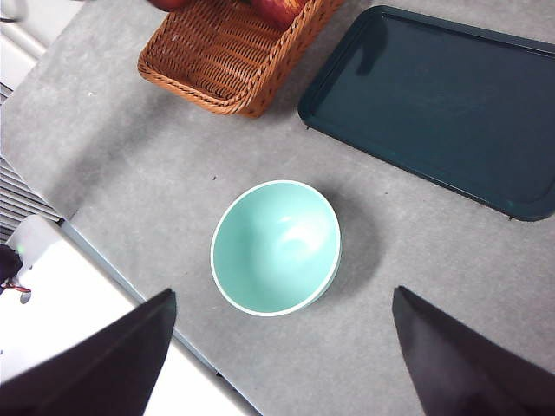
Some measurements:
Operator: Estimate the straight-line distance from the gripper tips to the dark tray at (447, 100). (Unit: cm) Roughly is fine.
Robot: 33 centimetres
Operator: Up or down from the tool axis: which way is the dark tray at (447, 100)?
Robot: up
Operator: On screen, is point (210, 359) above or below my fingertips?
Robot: below
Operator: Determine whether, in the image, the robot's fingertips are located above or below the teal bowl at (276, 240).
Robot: below
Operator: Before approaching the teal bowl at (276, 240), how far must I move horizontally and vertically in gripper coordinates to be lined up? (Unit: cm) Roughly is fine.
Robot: 1 centimetre to the left; 10 centimetres down
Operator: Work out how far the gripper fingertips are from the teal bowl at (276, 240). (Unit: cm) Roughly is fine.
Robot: 26 centimetres
